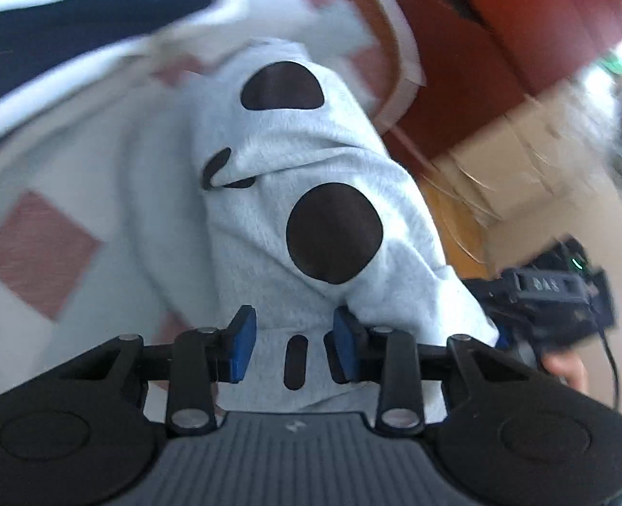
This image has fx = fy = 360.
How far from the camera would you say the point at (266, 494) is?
~5 centimetres

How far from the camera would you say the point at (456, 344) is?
~9 centimetres

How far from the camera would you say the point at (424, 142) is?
~47 centimetres

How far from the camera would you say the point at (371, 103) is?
~42 centimetres

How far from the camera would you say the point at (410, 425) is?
~6 centimetres

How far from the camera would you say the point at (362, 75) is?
~39 centimetres

